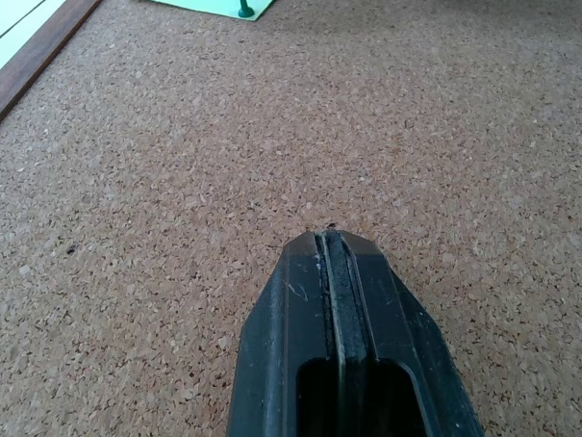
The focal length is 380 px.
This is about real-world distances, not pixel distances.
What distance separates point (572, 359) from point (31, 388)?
132mm

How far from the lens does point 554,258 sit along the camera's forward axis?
0.343 feet

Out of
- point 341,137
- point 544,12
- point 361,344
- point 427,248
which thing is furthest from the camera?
point 544,12

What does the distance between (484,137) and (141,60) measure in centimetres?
14.7

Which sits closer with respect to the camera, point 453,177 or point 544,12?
point 453,177

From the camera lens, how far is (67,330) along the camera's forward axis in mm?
100

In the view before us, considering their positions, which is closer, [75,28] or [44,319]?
[44,319]

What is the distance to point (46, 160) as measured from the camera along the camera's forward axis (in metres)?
0.137

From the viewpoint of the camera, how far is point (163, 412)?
0.287 feet

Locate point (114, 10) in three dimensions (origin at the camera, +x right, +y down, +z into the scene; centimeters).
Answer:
(-9.3, -11.1, 19.7)

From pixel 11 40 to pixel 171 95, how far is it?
0.462 ft

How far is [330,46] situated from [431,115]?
59 millimetres

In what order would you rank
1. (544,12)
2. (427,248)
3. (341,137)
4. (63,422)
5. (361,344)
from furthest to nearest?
(544,12) > (341,137) > (427,248) > (63,422) > (361,344)

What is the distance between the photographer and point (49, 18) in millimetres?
193

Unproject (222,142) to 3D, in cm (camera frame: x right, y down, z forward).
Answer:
(-2.5, -2.7, 13.7)

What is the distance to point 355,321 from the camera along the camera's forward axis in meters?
0.064

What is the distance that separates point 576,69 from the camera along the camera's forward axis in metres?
0.151

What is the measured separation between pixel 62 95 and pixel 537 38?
0.683 feet

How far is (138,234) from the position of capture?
11.6 cm

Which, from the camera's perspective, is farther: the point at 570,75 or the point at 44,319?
the point at 570,75

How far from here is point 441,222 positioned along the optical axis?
113 mm

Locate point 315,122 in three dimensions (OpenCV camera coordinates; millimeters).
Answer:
(9, -36, 140)
